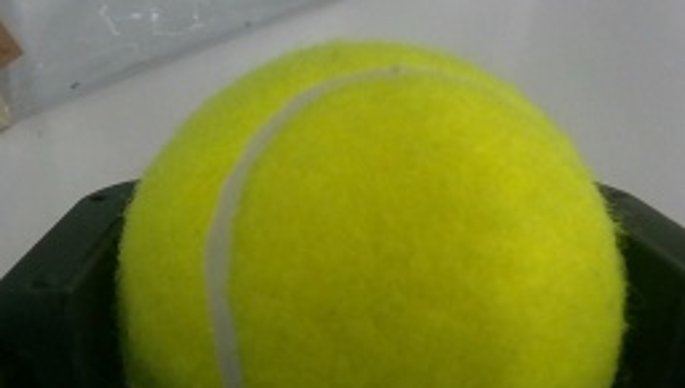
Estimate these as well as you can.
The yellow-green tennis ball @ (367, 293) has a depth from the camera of 62 mm.
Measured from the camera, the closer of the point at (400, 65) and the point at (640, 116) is the point at (400, 65).
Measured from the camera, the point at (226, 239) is 64 mm away.
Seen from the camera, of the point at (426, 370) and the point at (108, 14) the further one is the point at (108, 14).
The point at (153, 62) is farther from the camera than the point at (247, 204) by 138 mm.
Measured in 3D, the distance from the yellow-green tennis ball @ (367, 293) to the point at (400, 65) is 31 mm.
